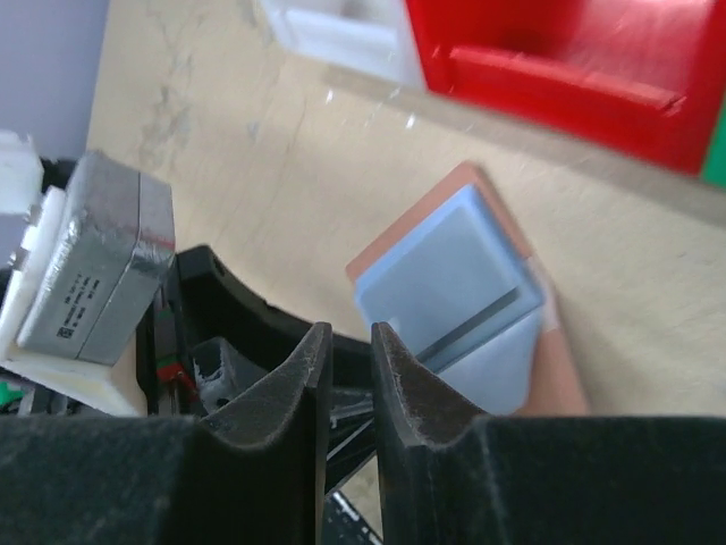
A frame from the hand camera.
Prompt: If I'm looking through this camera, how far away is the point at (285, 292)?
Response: about 0.36 metres

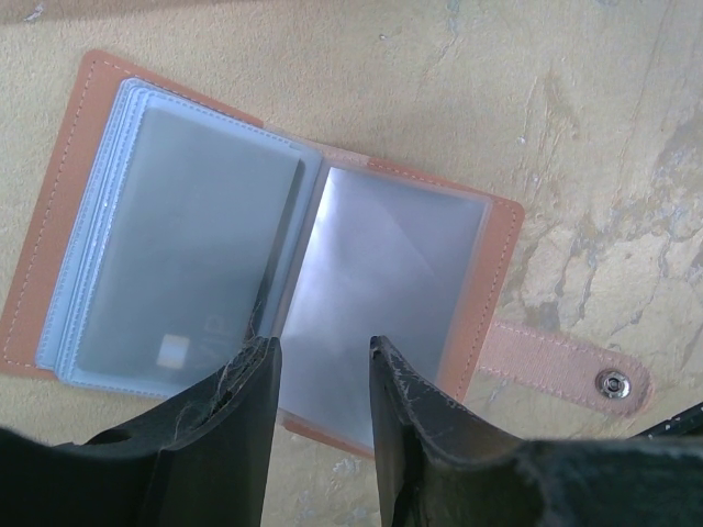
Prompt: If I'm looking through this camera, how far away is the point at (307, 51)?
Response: about 0.17 metres

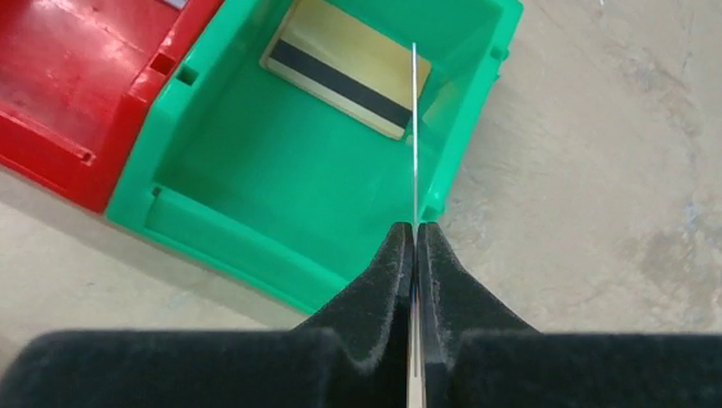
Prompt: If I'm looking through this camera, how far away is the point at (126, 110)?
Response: about 0.21 metres

